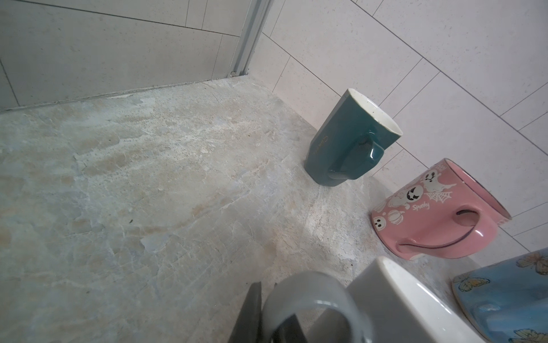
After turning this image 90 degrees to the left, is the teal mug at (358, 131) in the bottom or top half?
top

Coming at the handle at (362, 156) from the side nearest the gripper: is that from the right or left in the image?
left

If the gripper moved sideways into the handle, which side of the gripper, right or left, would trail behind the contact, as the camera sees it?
left

